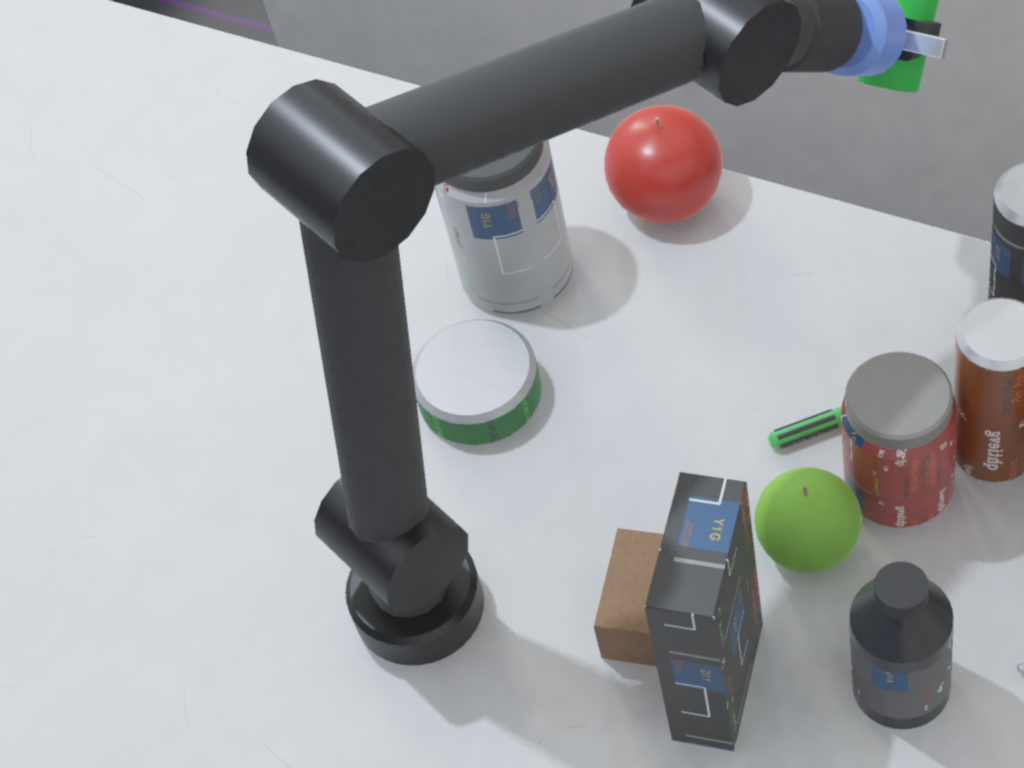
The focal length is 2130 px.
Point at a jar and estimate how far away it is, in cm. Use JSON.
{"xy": [509, 231], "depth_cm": 140.9}
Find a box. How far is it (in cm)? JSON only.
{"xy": [705, 610], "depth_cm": 114.5}
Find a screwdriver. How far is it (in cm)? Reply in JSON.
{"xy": [805, 429], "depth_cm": 138.6}
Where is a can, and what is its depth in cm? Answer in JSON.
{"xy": [990, 390], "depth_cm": 126.9}
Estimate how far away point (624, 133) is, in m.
1.475
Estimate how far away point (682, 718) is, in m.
1.259
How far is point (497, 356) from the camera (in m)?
1.428
